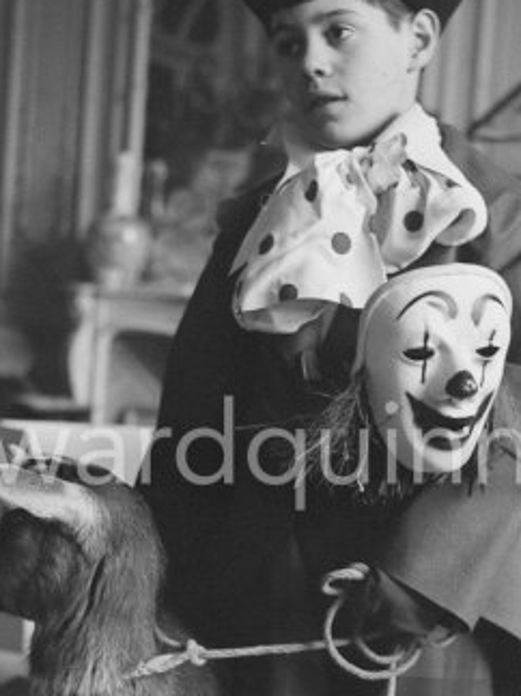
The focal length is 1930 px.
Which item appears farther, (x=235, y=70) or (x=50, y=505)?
(x=235, y=70)

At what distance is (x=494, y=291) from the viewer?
6.73ft

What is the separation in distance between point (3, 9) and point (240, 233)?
24.4 ft

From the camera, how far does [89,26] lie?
9.75m

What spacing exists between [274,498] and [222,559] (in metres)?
0.11

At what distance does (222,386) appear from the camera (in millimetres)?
2349

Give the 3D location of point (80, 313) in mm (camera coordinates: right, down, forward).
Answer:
(-882, -167, 9521)

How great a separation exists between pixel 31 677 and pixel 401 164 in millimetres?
716

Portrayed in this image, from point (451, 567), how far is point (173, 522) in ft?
1.35

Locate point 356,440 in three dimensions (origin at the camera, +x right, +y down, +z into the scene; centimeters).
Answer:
(11, 10, 213)

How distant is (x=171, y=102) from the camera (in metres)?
10.2

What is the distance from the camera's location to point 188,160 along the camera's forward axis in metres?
9.98

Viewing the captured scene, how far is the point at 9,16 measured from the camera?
9.55m

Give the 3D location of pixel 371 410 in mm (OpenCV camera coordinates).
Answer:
(120, 67, 2090)

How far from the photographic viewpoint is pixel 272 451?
7.42 feet

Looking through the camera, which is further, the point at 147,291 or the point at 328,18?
the point at 147,291

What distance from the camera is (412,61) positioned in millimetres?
2299

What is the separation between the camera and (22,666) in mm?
5251

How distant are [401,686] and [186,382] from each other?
0.46 meters

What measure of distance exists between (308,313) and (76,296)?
7398mm
